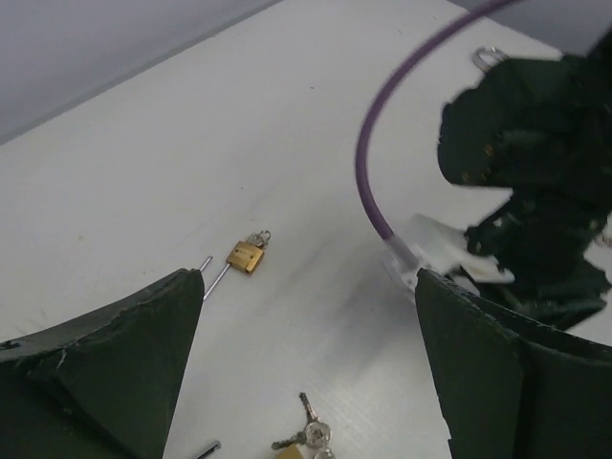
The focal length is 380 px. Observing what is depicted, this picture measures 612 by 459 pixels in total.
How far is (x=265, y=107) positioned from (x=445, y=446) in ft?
1.423

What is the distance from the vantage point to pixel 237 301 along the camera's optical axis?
35.6 centimetres

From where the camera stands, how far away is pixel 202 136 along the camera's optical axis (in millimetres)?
470

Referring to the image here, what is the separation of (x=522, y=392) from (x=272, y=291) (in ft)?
0.990

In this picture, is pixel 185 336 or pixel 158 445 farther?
pixel 185 336

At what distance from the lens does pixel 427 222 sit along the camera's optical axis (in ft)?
0.846

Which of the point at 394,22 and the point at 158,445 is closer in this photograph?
the point at 158,445

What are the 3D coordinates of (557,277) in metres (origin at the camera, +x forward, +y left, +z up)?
(0.251, -0.169, -0.030)

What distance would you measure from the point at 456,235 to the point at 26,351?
0.253 meters

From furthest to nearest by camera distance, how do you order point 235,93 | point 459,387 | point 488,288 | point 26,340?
point 235,93 > point 488,288 > point 459,387 > point 26,340

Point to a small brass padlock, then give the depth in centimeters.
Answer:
[247,254], 36.9 centimeters

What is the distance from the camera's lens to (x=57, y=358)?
2.62 inches

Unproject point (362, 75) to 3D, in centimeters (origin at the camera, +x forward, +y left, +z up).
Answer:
(56.1, -8.5, 23.8)

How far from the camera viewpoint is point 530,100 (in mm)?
175

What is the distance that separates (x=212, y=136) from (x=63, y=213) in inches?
7.46

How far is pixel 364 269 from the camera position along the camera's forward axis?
15.10 inches

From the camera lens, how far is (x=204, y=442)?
291mm

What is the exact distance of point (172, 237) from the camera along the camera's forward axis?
38.9 centimetres
